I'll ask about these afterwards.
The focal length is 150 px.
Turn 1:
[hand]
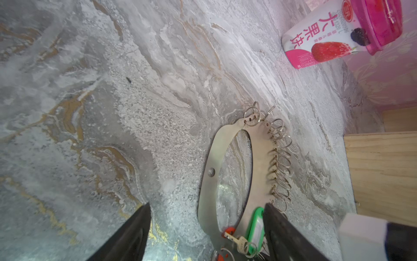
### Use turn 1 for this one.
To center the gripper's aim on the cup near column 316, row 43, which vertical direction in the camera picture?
up

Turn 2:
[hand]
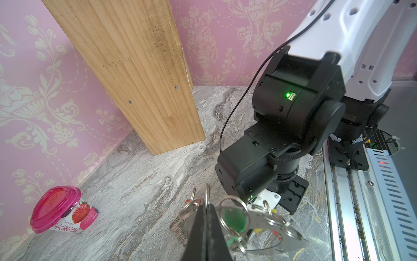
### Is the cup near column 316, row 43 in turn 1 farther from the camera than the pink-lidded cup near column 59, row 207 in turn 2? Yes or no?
no

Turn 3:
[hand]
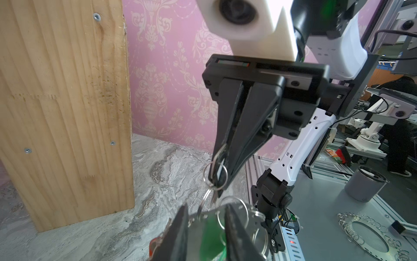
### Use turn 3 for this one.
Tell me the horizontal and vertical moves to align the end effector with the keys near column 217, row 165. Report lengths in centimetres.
right: 0.9, then up: 1.6

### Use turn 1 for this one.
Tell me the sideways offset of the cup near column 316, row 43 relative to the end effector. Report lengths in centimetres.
right: 16.0

